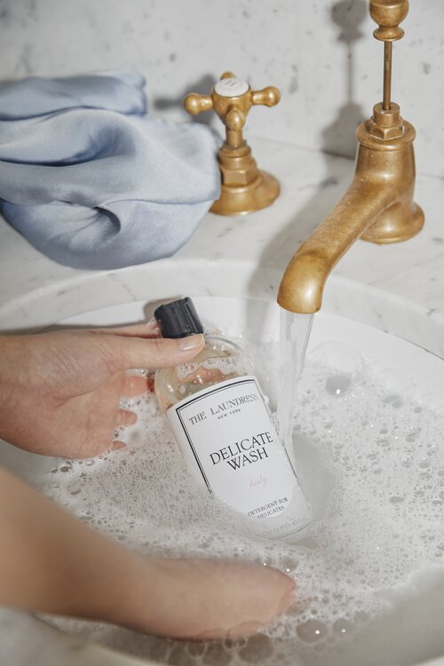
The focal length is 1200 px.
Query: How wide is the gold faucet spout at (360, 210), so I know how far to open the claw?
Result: Roughly 5 cm
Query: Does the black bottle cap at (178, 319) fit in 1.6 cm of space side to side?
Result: Nope
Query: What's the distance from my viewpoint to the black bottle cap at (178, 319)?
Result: Roughly 75 cm
